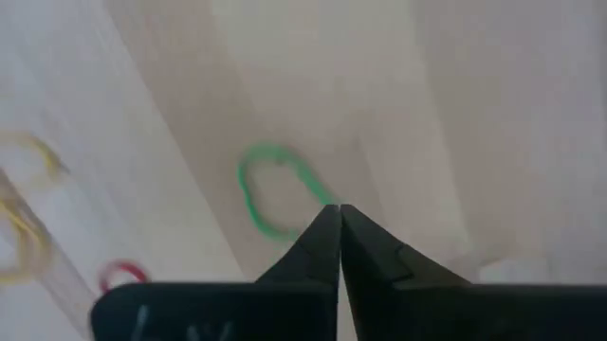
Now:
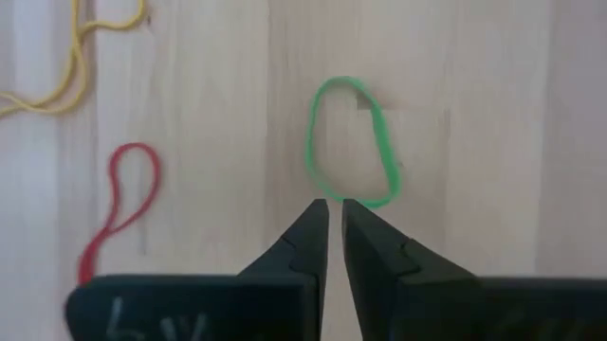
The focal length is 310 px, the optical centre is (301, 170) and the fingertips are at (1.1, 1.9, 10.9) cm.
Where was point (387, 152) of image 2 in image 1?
[322, 190]
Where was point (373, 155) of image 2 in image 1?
[310, 198]
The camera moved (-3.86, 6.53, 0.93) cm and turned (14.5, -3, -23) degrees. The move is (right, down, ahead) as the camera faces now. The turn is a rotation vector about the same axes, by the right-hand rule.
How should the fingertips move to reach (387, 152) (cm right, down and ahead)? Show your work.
In image 1: (322, 190)
Lens distortion: small
Corrected for the turn = (322, 190) rotated by (-14.5, 3, 23) degrees = (313, 281)
Disparity in y = 281 − 152 = 129 px
Pixels from centre = 281 − 170 = 111 px
Depth = (focal length × move down − pixels from centre × move ahead) ÷ disparity = (310 × 6.53 − 111 × 0.93) ÷ 129 = (2024.3 − 103.23) ÷ 129 = 1921.07 ÷ 129 = 14.9 cm
Right of the camera = (x − centre x) × depth ÷ focal length = (387 − 301) × 14.9 ÷ 310 = 4.1 cm
Down from the camera = (y − centre y) × depth ÷ focal length = (152 − 170) × 14.9 ÷ 310 = -0.9 cm
From the fingertips = (right, down, depth) − fingertips = (4.1, -0.9, 14.9) − (1.1, 1.9, 10.9) = (3.0, -2.8, 4.0) cm
Would closing now pinch that exact spot? no
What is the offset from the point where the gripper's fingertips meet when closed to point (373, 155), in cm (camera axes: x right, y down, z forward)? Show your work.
In image 1: (310, 198)
Lens distortion: small
Corrected for the turn = (310, 198) rotated by (-14.5, 3, 23) degrees = (298, 283)
Disparity in y = 283 − 155 = 128 px
Pixels from centre = 283 − 170 = 113 px
Depth = (focal length × move down − pixels from centre × move ahead) ÷ disparity = (310 × 6.53 − 113 × 0.93) ÷ 128 = (2024.3 − 105.09) ÷ 128 = 1919.21 ÷ 128 = 15.0 cm
Right of the camera = (x − centre x) × depth ÷ focal length = (373 − 301) × 15.0 ÷ 310 = 3.5 cm
Down from the camera = (y − centre y) × depth ÷ focal length = (155 − 170) × 15.0 ÷ 310 = -0.7 cm
From the fingertips = (right, down, depth) − fingertips = (3.5, -0.7, 15.0) − (1.1, 1.9, 10.9) = (2.4, -2.6, 4.1) cm
Would closing now pinch that exact spot? no
